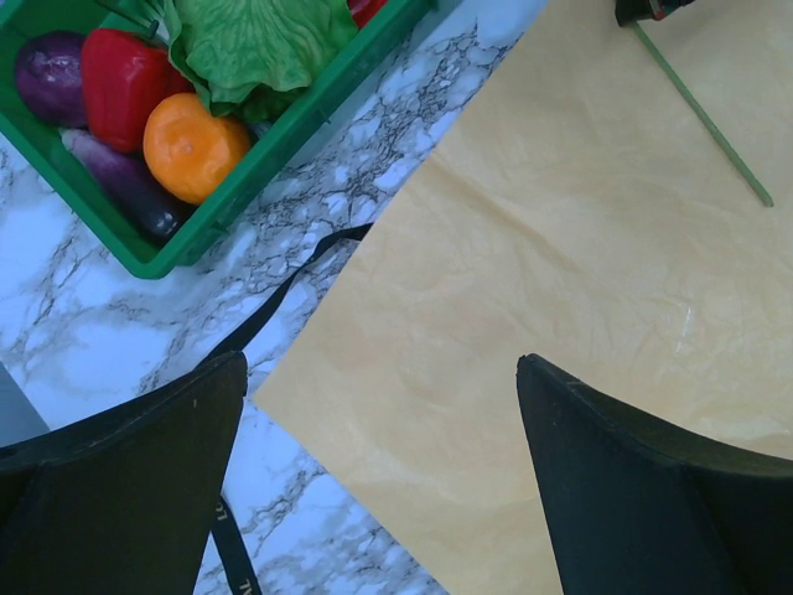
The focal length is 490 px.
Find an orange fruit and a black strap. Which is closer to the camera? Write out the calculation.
Orange fruit: pixel (193, 149), depth ≈ 35.9 cm
Black strap: pixel (240, 575), depth ≈ 40.5 cm
Comparison: 35.9 < 40.5
Answer: orange fruit
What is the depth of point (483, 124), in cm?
38.4
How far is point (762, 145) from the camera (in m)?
0.359
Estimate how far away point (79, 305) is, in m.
0.431
